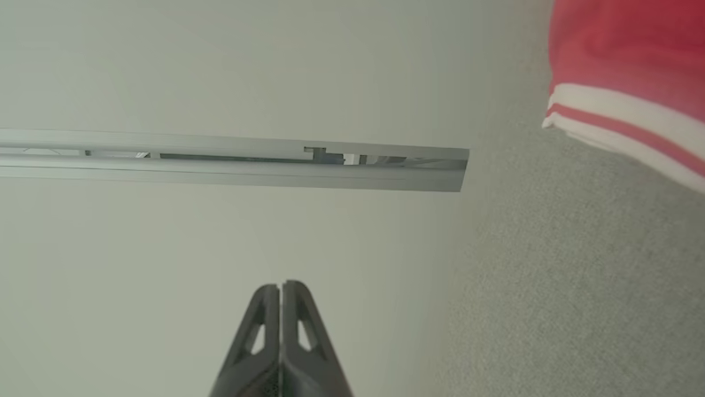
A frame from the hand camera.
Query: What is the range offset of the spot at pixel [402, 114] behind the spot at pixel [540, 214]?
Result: 16.6 inches.
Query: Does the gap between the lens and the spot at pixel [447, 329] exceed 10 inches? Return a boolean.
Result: True
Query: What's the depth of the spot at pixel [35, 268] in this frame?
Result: 28.6 inches.
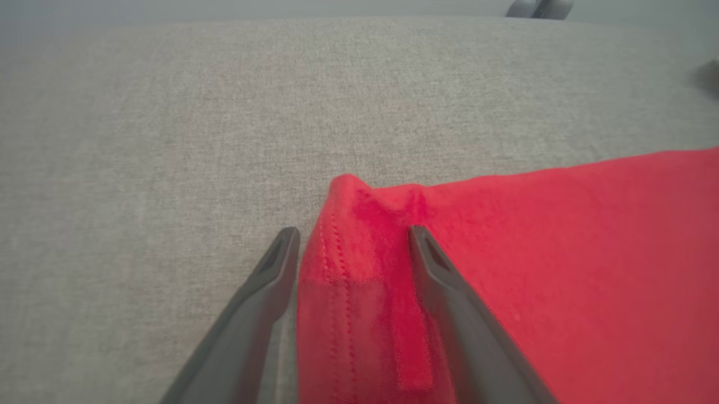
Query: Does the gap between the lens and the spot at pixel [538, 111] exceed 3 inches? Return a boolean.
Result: True
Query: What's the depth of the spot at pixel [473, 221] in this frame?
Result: 4.3 inches.
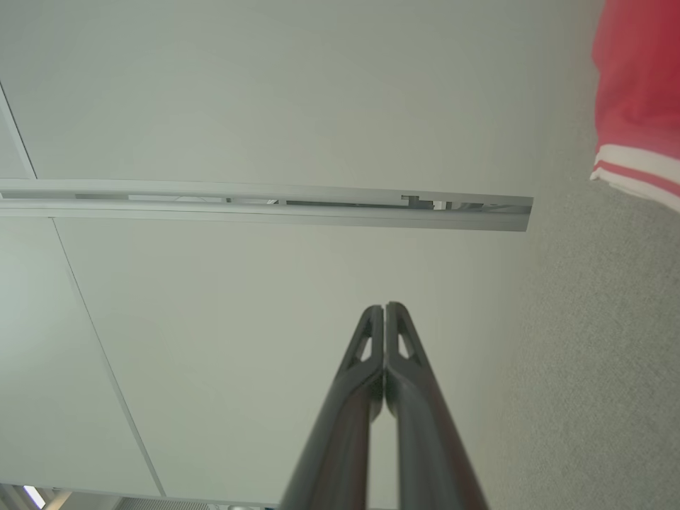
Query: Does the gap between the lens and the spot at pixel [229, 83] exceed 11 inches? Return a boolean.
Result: True
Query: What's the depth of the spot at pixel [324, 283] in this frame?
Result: 31.4 inches.
